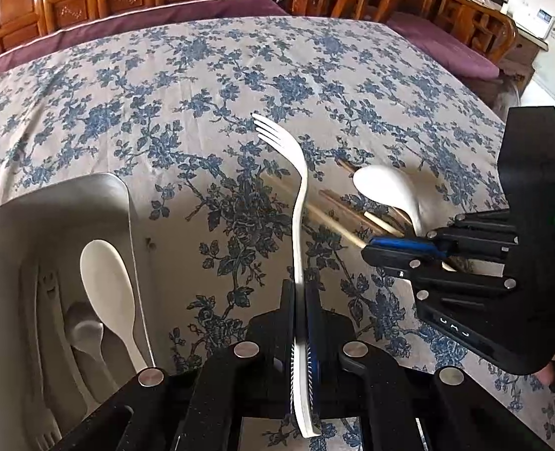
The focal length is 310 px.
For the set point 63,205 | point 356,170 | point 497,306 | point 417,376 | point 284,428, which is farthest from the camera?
point 356,170

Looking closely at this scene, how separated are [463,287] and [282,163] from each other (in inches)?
7.36

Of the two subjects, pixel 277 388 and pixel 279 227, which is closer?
pixel 277 388

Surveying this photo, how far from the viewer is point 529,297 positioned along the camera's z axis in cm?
11.2

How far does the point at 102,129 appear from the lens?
0.923ft

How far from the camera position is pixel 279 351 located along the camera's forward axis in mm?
80

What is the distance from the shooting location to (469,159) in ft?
1.046

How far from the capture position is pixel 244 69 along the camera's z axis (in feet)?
1.218

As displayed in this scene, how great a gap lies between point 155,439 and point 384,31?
2.427 feet

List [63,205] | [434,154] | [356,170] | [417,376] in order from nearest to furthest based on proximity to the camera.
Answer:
[417,376], [63,205], [356,170], [434,154]

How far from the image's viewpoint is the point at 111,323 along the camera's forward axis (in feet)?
0.551

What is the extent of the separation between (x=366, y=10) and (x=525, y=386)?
3.146 ft

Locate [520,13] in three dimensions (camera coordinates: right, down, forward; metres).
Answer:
(1.346, -1.190, 0.999)

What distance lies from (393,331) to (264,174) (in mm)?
166

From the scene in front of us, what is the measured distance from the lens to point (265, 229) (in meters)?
0.233

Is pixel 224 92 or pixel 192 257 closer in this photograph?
pixel 192 257

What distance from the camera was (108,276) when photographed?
17.6 centimetres

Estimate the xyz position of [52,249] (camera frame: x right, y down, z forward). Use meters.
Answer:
(-0.178, 0.021, 0.195)

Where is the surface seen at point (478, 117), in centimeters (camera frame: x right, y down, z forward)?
(31.7, -17.1, 39.1)

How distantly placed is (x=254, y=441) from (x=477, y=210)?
0.960ft

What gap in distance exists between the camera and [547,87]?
3.528 ft

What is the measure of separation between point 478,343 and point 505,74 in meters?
1.670

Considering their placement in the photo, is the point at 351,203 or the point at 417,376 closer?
the point at 417,376
